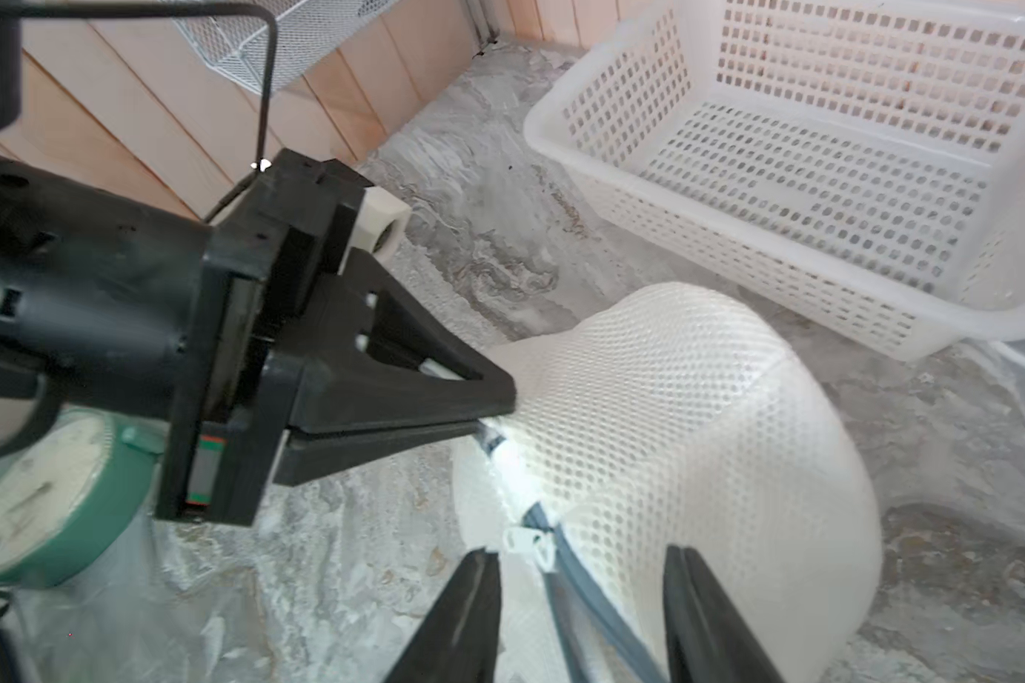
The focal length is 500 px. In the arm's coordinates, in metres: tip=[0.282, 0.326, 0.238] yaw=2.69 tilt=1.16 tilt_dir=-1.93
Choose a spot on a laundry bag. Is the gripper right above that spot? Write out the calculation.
Laundry bag: at (690, 405)
Going straight down, the gripper lands at: (678, 673)
Error right in the image ≈ 0.024 m
Error up in the image ≈ 0.066 m
Image right, in the arm's axes = (cos(yaw), sin(yaw)) = (cos(2.69), sin(2.69)) = (-0.900, 0.436)
Image up, in the arm's axes = (-sin(yaw), cos(yaw)) = (-0.436, -0.900)
Move = error right · image right + error up · image up = 0.024 · (-0.900, 0.436) + 0.066 · (-0.436, -0.900) = (-0.050, -0.049) m
Goal = tip + move = (0.282, 0.326) + (-0.050, -0.049) = (0.232, 0.277) m
Length of the move = √((-0.050)² + (-0.049)²) = 0.070 m
Lined up (within 0.02 m)? 0.070 ≥ 0.02, so no
